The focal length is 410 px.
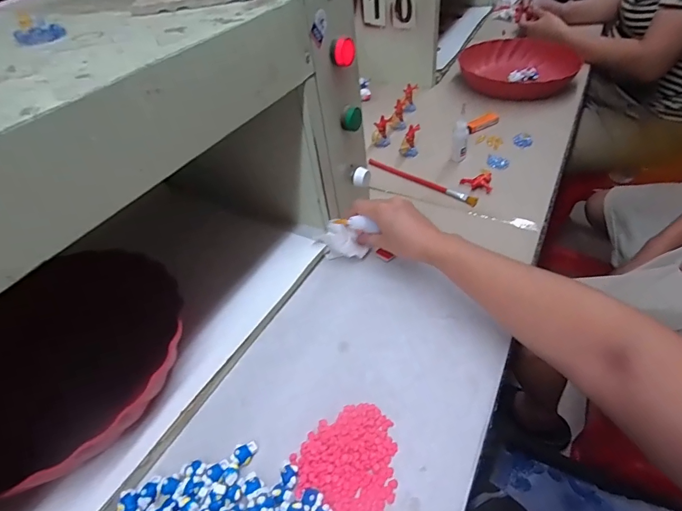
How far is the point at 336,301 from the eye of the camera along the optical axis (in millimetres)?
469

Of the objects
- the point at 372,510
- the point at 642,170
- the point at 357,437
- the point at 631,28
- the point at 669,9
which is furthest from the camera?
the point at 642,170

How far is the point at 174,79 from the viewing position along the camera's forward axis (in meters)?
0.28

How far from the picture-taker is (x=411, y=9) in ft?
2.51

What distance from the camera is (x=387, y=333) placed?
1.403 feet

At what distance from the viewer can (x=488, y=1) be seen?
114.1 centimetres

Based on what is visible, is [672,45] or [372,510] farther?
[672,45]

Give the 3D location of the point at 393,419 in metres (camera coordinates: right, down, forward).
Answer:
(0.049, 0.150, 0.367)

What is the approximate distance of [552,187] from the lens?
0.57 m

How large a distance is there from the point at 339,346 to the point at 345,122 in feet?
0.83

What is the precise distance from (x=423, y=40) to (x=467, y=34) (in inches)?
12.72

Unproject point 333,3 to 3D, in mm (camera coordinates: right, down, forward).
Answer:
(-6, -245, 399)

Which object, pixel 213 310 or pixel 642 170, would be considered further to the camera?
pixel 642 170

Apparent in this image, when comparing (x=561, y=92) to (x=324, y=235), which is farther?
(x=561, y=92)

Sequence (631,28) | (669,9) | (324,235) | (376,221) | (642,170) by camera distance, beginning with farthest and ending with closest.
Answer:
(642,170) > (631,28) > (669,9) > (324,235) > (376,221)

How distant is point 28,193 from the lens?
0.23 m

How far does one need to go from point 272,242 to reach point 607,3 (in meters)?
1.14

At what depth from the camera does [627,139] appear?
0.93 m

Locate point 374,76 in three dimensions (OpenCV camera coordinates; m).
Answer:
(0.076, -0.392, 0.885)

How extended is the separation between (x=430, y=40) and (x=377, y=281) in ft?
1.85

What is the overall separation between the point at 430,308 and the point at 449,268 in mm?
54

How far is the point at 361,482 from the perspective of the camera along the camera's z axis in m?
0.33

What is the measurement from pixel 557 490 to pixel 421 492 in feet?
2.44
